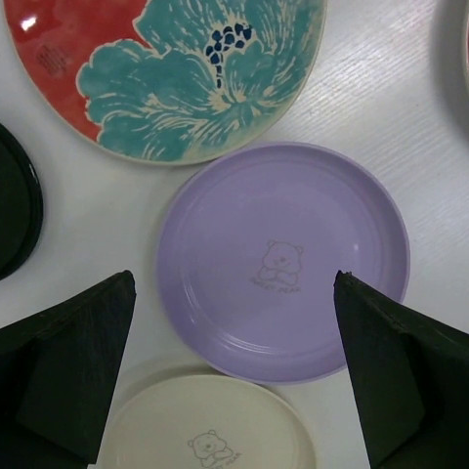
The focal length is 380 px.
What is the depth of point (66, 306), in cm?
10.8
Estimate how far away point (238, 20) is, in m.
0.269
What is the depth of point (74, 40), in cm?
26.7
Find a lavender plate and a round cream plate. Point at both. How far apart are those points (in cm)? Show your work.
Lavender plate: at (260, 232), depth ≈ 31.5 cm
Round cream plate: at (203, 420), depth ≈ 35.7 cm
Gap in the image plane ≈ 18.4 cm
Depth gap = 35.7 − 31.5 = 4.2 cm
Total distance = √(gap in the image plane² + depth gap²) = √(18.4² + 4.2²) = 18.9 cm
